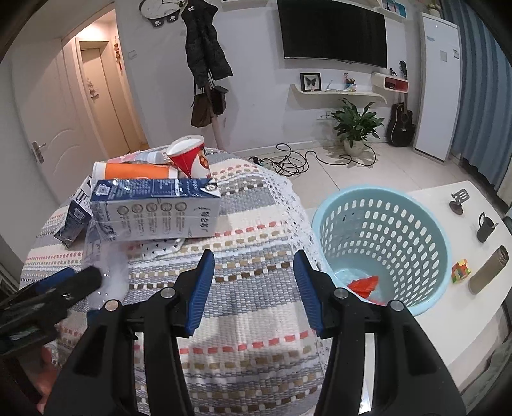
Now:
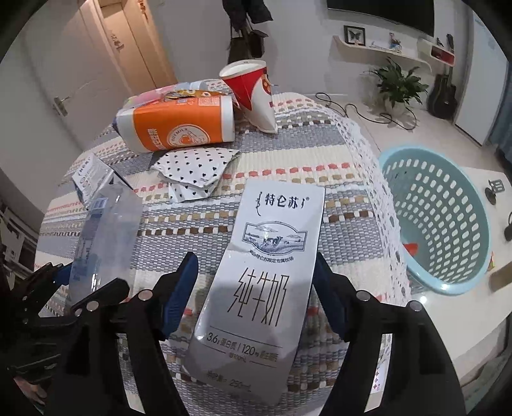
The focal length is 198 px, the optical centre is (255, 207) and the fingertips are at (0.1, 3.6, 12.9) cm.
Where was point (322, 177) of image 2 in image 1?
[250, 237]
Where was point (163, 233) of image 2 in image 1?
[128, 287]
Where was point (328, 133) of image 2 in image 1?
[260, 196]
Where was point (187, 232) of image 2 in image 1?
[145, 287]
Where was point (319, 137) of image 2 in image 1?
[252, 200]
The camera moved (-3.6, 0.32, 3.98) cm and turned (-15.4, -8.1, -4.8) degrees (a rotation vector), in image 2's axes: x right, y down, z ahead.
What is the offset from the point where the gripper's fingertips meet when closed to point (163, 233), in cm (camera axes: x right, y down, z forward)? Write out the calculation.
Same point in image 1: (128, 287)
Lens distortion: too large to triangulate
Estimated depth ≈ 16.6 cm
Right of the camera ≈ -8.4 cm
Down from the camera ≈ 2.3 cm
Offset = (right, down, depth) - fingertips = (-8.4, 2.3, 16.6) - (0.1, 3.6, 12.9) = (-8.5, -1.3, 3.7) cm
Between the fingers? no
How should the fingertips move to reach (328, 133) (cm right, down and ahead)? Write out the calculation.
Same point in image 1: (260, 196)
Lens distortion: too large to triangulate
Estimated depth ≈ 19.9 cm
Right of the camera ≈ 8.1 cm
Down from the camera ≈ -8.2 cm
Offset = (right, down, depth) - fingertips = (8.1, -8.2, 19.9) - (0.1, 3.6, 12.9) = (8.0, -11.8, 7.0) cm
Between the fingers? no
